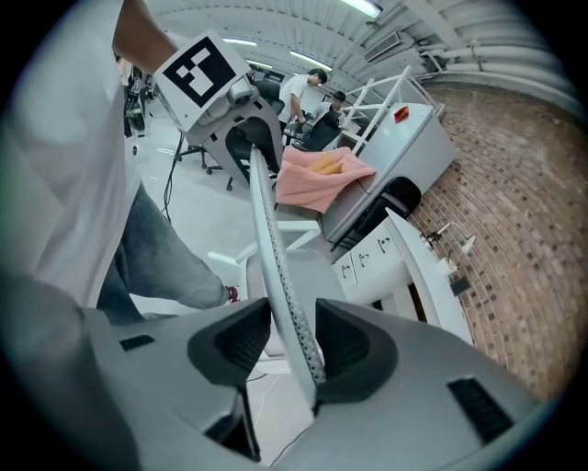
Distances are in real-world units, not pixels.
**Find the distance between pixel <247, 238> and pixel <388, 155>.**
The distance from pixel <247, 238> to pixel <388, 155> is 132.5 cm.

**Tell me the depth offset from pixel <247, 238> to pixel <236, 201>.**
Taking pixel <247, 238> as the reference, pixel <236, 201> is farther away by 21.8 cm.

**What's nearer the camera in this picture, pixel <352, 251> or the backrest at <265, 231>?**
Of the two, pixel <352, 251> and the backrest at <265, 231>, the one nearest the camera is the backrest at <265, 231>.

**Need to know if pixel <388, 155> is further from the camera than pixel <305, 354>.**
yes

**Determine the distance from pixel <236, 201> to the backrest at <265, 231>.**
The actual distance between pixel <236, 201> and the backrest at <265, 231> is close to 136.9 cm.

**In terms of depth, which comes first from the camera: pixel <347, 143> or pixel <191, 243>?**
When pixel <347, 143> and pixel <191, 243> are compared by distance to the camera, the closer is pixel <191, 243>.

